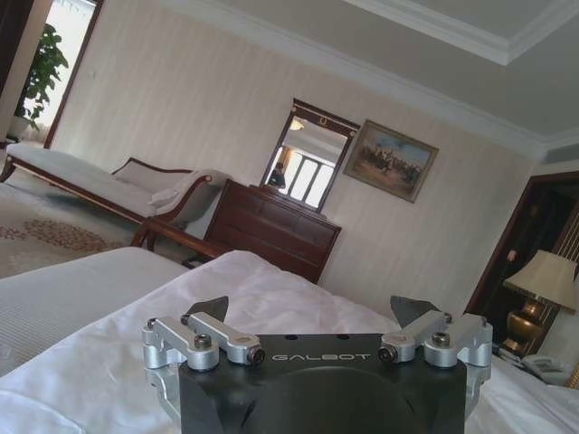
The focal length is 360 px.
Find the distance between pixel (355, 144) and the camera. 3.65 m
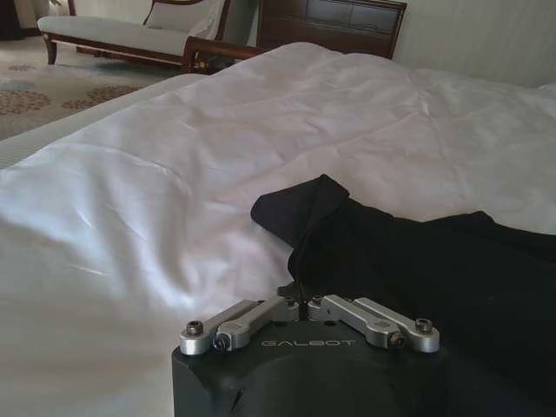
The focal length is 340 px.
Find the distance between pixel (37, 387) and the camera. 0.16 m
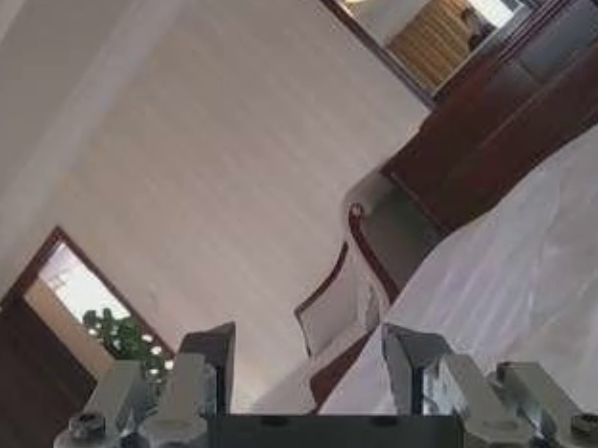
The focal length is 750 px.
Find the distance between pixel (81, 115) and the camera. 4.37 m
